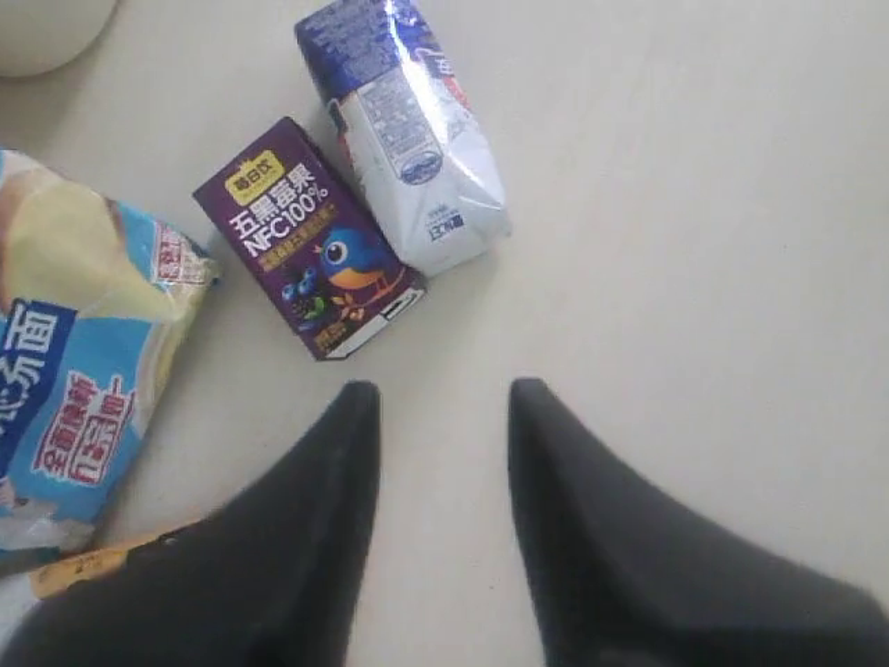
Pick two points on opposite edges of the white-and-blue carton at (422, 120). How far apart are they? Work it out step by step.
True size ≈ 4.6 cm
Edge pixels: (351, 154), (465, 101)
Size in the image = √((465 - 351)² + (154 - 101)²) = 126 px
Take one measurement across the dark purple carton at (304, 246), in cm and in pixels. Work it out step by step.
True size ≈ 4.9 cm
Edge pixels: (259, 284), (358, 203)
Size in the image = √((358 - 259)² + (284 - 203)²) = 128 px
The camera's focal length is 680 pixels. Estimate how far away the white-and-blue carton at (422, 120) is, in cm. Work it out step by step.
Depth = focal length · true size / size in the image = 680 · 4.6 / 126 = 24.8 cm
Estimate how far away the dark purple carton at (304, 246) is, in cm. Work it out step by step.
Depth = focal length · true size / size in the image = 680 · 4.9 / 128 = 26.0 cm
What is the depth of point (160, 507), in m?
0.29
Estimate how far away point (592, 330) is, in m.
0.28
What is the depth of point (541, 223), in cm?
28.5
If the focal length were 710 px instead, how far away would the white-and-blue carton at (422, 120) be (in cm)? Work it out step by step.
Depth = focal length · true size / size in the image = 710 · 4.6 / 126 = 25.9 cm
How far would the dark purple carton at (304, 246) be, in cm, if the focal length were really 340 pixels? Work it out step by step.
Depth = focal length · true size / size in the image = 340 · 4.9 / 128 = 13.0 cm
